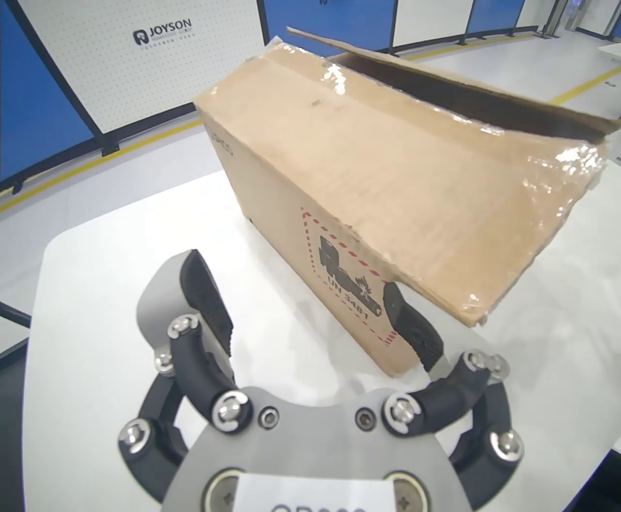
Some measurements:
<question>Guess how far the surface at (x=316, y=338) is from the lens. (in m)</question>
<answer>Roughly 0.250 metres</answer>
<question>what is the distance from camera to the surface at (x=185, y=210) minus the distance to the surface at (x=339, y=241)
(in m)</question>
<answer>Roughly 0.233 metres</answer>
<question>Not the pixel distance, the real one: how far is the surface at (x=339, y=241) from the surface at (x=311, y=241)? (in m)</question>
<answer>Roughly 0.044 metres</answer>
